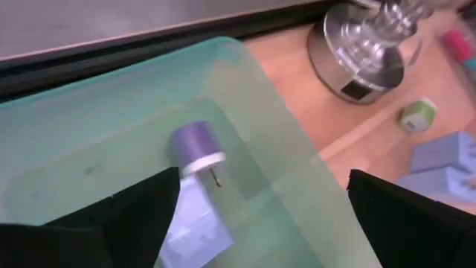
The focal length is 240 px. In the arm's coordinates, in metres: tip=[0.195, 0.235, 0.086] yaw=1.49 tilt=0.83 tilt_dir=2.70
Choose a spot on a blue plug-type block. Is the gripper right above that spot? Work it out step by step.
Blue plug-type block: at (450, 151)
Going straight down, the gripper lands at: (209, 206)
Error right in the picture ≈ 0.258 m
Error up in the picture ≈ 0.064 m
Picture right, in the arm's axes = (cos(yaw), sin(yaw)) = (cos(1.49), sin(1.49)) = (0.081, 0.997)
Picture up, in the arm's axes = (-sin(yaw), cos(yaw)) = (-0.997, 0.081)
Move = error right * picture right + error up * picture up = 0.258 * (0.081, 0.997) + 0.064 * (-0.997, 0.081) = (-0.043, 0.262) m
Target = tip + move = (0.195, 0.235) + (-0.043, 0.262) = (0.152, 0.497) m
Length of the move = sqrt((-0.043)^2 + 0.262^2) = 0.266 m
Lined up (within 0.02 m)? 0.266 >= 0.02, so no
